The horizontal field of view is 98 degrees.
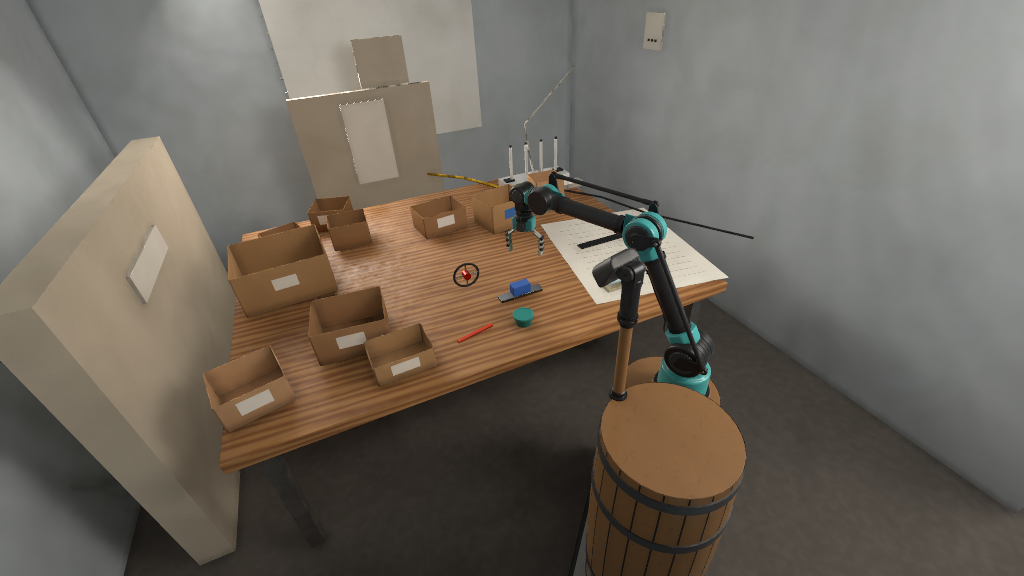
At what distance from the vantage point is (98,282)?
153.8 centimetres

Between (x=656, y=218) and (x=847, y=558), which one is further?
(x=847, y=558)

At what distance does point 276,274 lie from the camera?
2.087 meters

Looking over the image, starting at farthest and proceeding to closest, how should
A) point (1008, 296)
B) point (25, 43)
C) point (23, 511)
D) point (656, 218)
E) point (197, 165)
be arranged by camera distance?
point (197, 165), point (25, 43), point (1008, 296), point (23, 511), point (656, 218)

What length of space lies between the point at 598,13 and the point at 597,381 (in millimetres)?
2843

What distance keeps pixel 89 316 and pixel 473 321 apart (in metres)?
1.322

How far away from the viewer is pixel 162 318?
1.938 meters

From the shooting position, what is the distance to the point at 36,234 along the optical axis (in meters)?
2.008

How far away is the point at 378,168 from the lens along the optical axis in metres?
3.373

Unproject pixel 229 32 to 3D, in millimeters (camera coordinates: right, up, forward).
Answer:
(-1860, 1682, 2934)

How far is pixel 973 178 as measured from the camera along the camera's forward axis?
1.749m

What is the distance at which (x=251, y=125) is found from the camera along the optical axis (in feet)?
10.646

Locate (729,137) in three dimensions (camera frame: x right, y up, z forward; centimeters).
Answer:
(132.6, 91.8, 271.7)

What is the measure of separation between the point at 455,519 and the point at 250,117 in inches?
120.02

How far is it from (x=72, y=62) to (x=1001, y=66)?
4.589 meters

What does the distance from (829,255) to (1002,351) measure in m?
0.761

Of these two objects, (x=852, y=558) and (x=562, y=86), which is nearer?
(x=852, y=558)

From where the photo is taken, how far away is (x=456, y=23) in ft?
11.200

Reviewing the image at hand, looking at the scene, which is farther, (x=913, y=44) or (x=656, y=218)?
(x=913, y=44)

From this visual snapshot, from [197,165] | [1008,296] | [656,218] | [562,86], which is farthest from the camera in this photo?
[562,86]

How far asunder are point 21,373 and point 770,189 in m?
3.258

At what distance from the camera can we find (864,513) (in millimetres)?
1961

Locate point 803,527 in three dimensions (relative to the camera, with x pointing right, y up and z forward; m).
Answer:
(1.260, -1.035, 1.926)
